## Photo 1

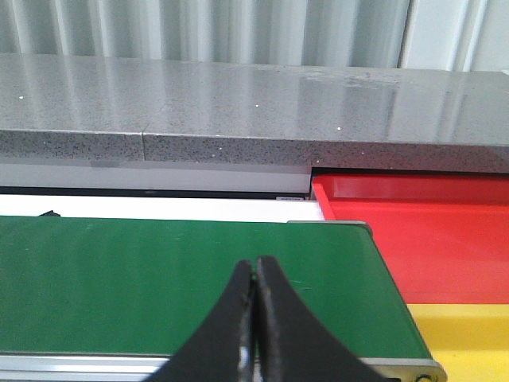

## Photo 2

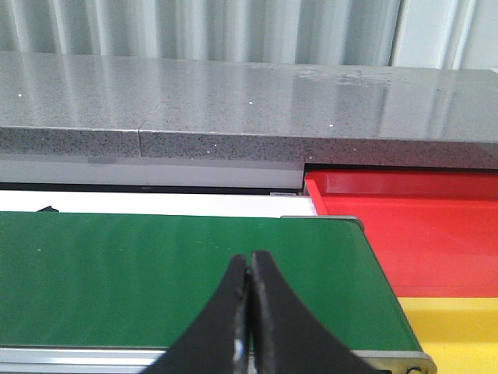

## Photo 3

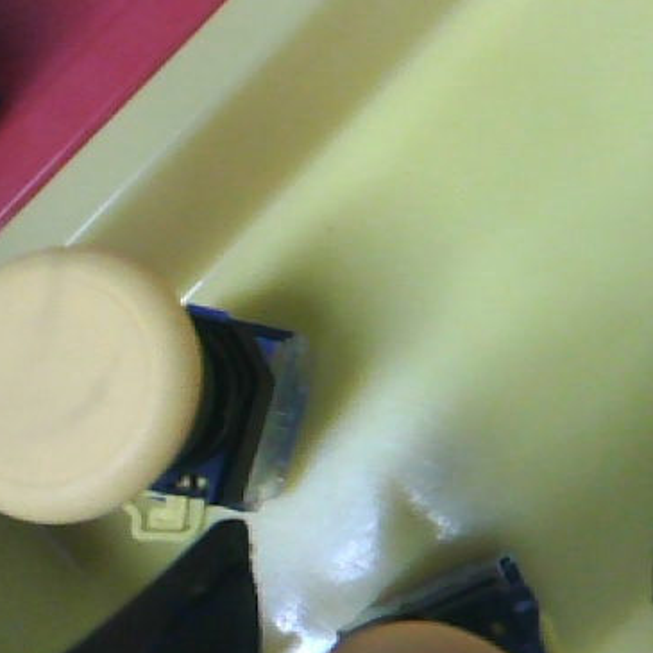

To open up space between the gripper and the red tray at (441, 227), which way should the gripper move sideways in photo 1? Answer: left
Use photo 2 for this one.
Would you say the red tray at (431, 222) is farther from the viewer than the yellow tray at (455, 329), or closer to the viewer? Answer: farther
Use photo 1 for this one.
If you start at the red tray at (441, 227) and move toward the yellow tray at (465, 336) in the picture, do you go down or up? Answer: down
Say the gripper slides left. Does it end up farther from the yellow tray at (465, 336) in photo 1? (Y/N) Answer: Y
